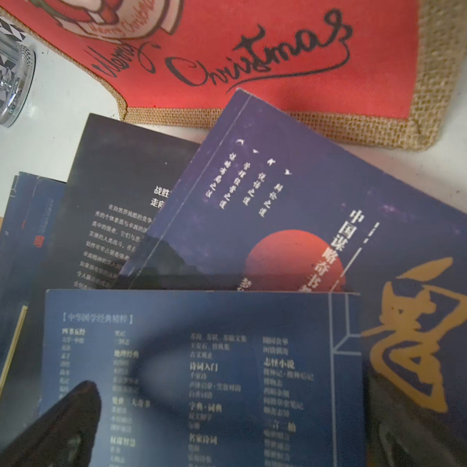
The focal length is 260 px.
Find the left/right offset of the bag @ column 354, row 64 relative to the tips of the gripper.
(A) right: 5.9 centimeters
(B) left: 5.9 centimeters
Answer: A
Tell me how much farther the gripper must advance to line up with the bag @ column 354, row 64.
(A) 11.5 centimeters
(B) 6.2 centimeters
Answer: B
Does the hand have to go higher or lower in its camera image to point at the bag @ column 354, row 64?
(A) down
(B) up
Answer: B
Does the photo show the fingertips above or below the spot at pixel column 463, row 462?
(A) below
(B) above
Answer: B
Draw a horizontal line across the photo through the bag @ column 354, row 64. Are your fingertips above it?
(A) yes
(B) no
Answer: B
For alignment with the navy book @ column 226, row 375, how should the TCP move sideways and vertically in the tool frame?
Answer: Right: 0.7 centimeters, then up: 0.6 centimeters.
